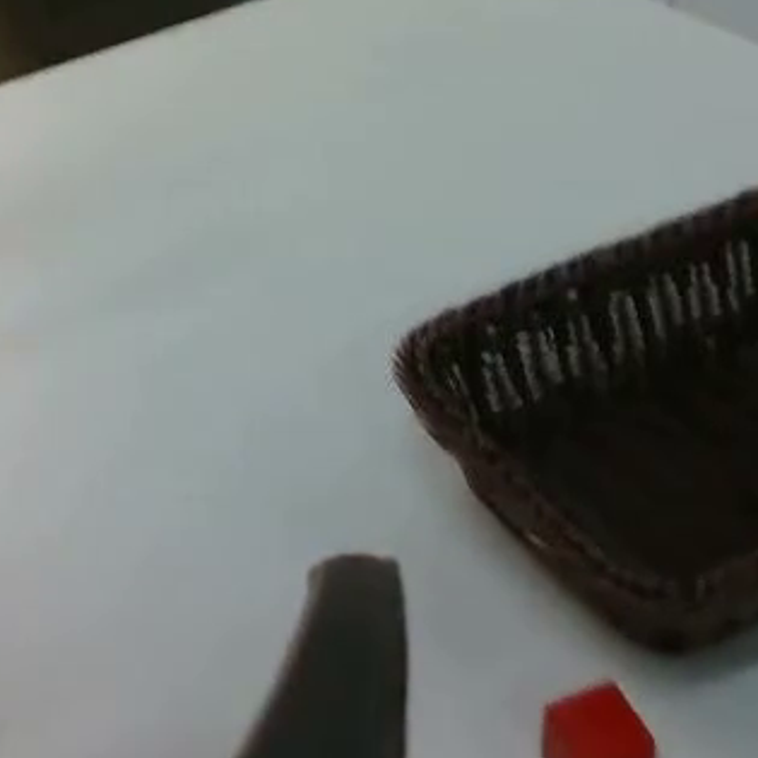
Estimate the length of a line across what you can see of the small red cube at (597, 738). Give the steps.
Physical span ≈ 3.8 cm
Edges: (542, 738), (653, 738)
Apparent span = 653 - 542 = 111 px
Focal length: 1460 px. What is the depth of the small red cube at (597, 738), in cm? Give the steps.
Depth = focal length × physical span / apparent span = 1460 × 3.8 / 111 = 50.0 cm
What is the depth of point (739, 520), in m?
0.615
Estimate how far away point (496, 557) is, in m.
0.623
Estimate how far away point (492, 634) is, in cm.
58.8
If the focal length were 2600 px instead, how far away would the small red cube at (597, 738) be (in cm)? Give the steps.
Depth = focal length × physical span / apparent span = 2600 × 3.8 / 111 = 89.0 cm
